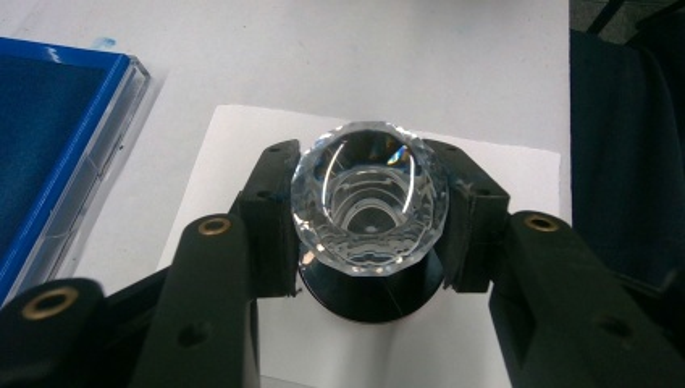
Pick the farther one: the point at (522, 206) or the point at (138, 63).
point at (138, 63)

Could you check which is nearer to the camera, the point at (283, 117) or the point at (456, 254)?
point at (456, 254)

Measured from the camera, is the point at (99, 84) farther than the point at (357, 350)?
yes

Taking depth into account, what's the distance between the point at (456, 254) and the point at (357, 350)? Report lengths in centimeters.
5.8

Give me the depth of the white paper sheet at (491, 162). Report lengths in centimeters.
14.3

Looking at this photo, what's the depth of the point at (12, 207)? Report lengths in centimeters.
13.4

